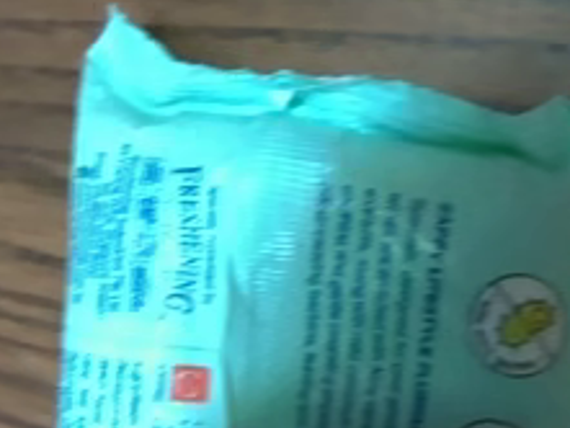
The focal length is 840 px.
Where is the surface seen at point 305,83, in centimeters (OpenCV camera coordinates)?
(0.3, -1.7, 11.1)

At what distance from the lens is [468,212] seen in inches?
3.96

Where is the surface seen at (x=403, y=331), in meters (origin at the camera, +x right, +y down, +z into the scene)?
(0.015, 0.015, 0.104)

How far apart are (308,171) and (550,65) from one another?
0.041 metres

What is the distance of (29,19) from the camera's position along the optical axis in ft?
0.485

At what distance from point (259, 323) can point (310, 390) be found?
0.037ft

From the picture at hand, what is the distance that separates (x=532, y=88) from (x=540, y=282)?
34mm

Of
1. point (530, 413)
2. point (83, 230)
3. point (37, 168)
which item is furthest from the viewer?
point (37, 168)

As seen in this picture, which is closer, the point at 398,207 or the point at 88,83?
the point at 398,207

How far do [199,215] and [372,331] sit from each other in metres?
0.027

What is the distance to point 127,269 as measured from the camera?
4.60 inches

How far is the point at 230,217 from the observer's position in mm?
111

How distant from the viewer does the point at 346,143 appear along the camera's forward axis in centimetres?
10.6

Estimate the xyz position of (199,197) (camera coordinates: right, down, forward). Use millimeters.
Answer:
(-11, -2, 112)

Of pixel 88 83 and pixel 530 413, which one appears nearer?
pixel 530 413

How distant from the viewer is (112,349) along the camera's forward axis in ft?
0.387

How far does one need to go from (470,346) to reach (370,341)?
1.3cm

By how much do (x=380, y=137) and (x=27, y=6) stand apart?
0.240 feet

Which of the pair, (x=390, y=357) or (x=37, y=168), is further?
(x=37, y=168)

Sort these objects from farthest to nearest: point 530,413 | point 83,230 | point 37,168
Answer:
point 37,168 > point 83,230 > point 530,413

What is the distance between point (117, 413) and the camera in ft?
0.387

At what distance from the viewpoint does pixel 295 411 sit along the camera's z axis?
111mm

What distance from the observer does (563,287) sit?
10.0cm
